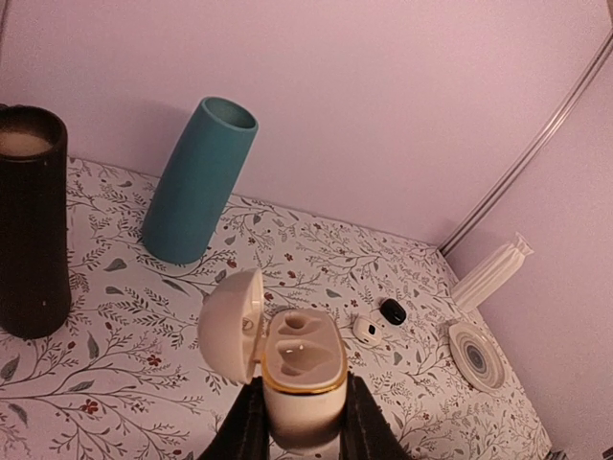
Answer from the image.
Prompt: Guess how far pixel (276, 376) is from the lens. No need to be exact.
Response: 7 cm

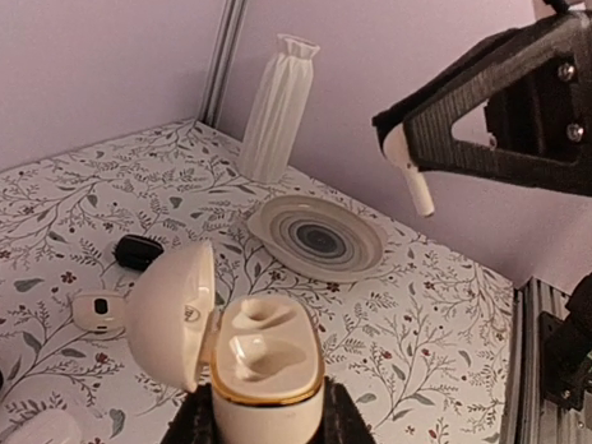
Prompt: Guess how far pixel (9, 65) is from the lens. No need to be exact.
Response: 45 cm

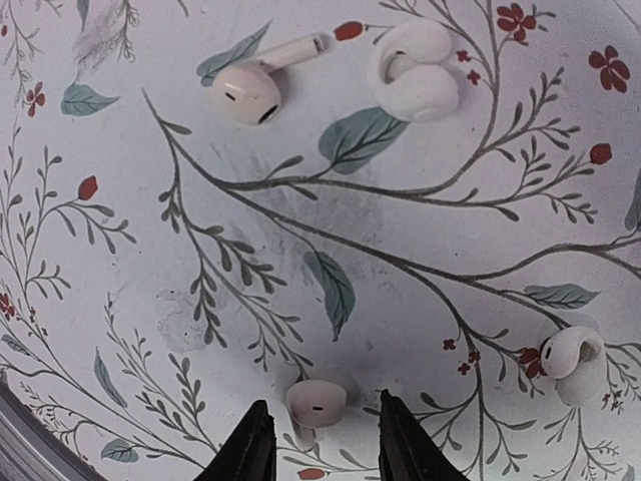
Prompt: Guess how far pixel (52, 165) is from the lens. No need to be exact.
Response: 10 cm

